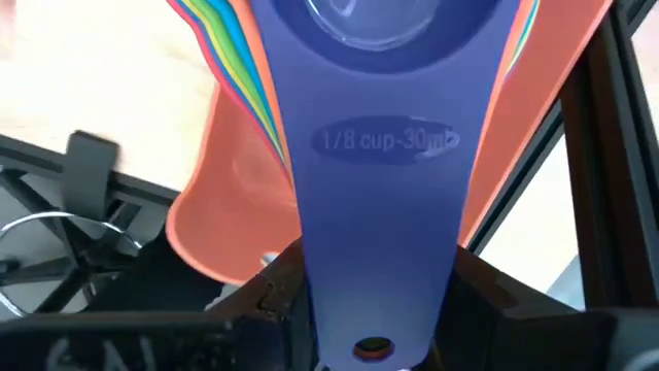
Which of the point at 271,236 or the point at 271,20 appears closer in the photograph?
the point at 271,20

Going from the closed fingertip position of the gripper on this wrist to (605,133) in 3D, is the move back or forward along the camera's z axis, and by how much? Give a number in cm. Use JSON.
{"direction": "forward", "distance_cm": 2.2}

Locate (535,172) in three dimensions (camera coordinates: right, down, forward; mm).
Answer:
(156, -12, 253)

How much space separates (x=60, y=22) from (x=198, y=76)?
0.251 ft

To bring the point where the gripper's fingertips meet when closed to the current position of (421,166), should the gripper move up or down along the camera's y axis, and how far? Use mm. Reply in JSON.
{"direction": "up", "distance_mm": 22}

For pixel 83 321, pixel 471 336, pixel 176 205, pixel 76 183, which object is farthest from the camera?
pixel 76 183

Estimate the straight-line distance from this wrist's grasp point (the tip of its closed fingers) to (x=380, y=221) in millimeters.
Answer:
47

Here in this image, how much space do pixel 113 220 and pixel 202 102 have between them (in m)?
0.110

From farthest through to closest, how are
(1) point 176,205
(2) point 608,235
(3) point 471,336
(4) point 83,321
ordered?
1. (1) point 176,205
2. (2) point 608,235
3. (3) point 471,336
4. (4) point 83,321

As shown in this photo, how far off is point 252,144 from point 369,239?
0.514ft

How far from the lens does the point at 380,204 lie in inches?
2.43

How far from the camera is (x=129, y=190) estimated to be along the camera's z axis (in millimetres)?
227

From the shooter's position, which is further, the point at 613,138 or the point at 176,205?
the point at 176,205

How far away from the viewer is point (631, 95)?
135mm

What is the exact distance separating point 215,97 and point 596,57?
172 mm

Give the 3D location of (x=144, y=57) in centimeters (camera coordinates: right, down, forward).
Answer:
(-11.1, -7.8, 19.7)

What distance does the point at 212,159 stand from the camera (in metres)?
0.182

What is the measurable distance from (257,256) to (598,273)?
0.504 ft

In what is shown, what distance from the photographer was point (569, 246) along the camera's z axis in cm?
29.2

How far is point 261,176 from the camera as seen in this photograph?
217mm

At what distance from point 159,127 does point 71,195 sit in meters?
0.075

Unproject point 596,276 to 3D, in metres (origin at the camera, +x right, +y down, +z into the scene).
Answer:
(0.090, 0.030, 0.112)

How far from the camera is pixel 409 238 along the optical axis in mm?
66

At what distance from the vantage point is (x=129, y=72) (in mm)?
200

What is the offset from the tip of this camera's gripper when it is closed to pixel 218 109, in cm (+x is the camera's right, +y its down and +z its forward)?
(-6.7, -5.8, 5.8)

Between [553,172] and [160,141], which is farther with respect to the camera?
[553,172]

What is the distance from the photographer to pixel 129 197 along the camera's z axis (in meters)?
0.228
